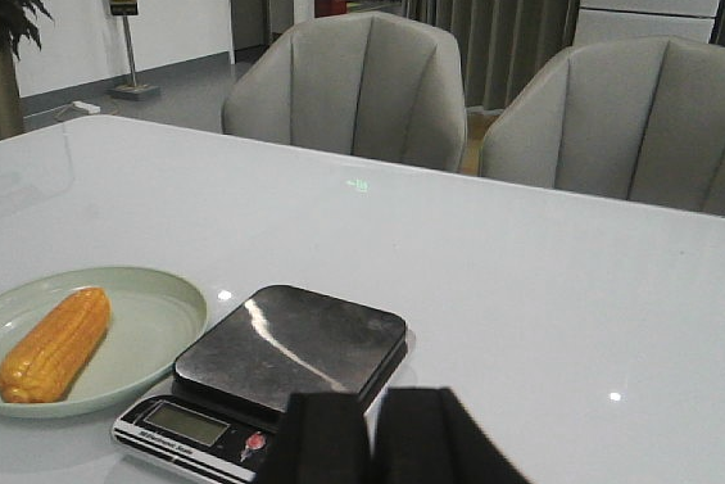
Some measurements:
1. Which way should the gripper drift, left or right, to steer clear of the corn?
Right.
2. Which way should the gripper drift, right or left, to bump into the corn?
Left.
3. Placing a thin print of this photo face down on a lightbox and looking down through the paper, which side would the scale @ (204, 424) appear on: left or right?
Right.
